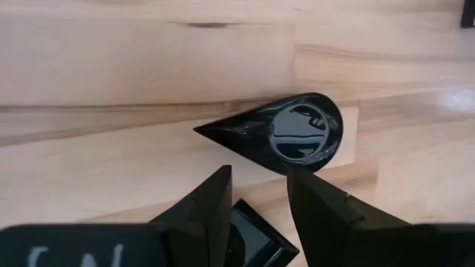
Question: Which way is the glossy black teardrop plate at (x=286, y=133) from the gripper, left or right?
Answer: right

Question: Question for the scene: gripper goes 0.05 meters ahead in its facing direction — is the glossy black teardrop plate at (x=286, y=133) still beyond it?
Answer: nope

